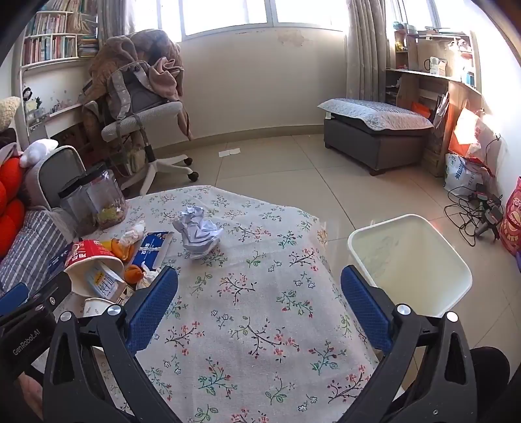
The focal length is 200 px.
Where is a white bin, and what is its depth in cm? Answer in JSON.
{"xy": [402, 256], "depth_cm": 39.9}
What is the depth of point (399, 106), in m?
1.225
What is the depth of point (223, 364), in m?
0.184
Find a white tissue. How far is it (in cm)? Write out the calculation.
Position in the image: (201, 235)
Opposite edges: (180, 216), (212, 249)
Apparent size = sqrt((212 - 180)**2 + (249 - 216)**2) = 46 px
True size ~ 7.2 cm
Depth = focal length * true size / apparent size = 200 * 7.2 / 46 = 31.3 cm
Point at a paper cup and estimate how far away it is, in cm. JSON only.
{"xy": [100, 306], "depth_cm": 20.1}
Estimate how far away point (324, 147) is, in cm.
144.4
